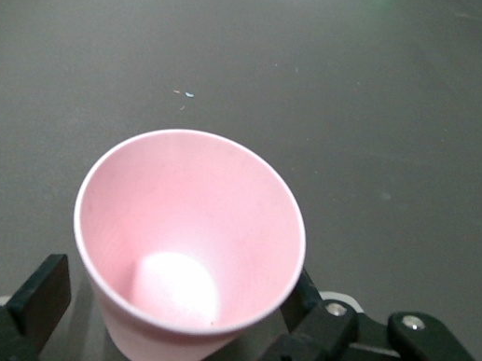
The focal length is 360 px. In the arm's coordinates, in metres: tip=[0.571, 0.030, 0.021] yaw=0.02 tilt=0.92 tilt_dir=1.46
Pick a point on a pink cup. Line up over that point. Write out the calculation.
Pink cup: at (190, 235)
Spot straight below the gripper: (173, 283)
Gap right in the picture ≈ 0.005 m
Gap up in the picture ≈ 0.015 m
Picture right, in the arm's axes = (cos(yaw), sin(yaw)) = (cos(0.02), sin(0.02)) = (1.000, 0.020)
Picture up, in the arm's axes = (-sin(yaw), cos(yaw)) = (-0.020, 1.000)
Move = gap right × picture right + gap up × picture up = 0.005 × (1.000, 0.020) + 0.015 × (-0.020, 1.000) = (0.005, 0.015) m
Goal = tip + move = (0.571, 0.030) + (0.005, 0.015) = (0.576, 0.045) m
Length of the move = √(0.005² + 0.015²) = 0.016 m
Lined up already (within 0.02 m)? 0.016 < 0.02, so yes
